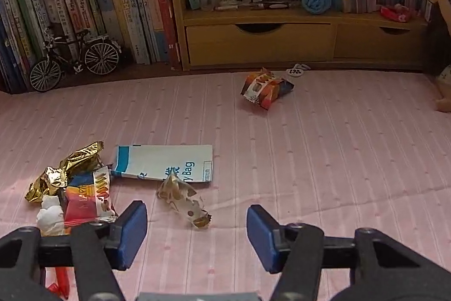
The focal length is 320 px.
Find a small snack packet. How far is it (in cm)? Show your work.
Pixel: (263, 86)
Edges: (246, 78), (279, 97)
Apparent size = √((279 − 246)² + (97 − 78)²) = 38 px
Physical size ≈ 5.5 cm
Distance from the camera = focal length × physical size ÷ apparent size = 320 × 5.5 ÷ 38 = 46.3 cm
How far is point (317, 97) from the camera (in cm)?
45.8
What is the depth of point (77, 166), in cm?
37.6
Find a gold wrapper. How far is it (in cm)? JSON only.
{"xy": [52, 180], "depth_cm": 35.0}
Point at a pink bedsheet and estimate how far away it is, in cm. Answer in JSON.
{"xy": [354, 149], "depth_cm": 37.6}
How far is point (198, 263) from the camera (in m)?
0.292
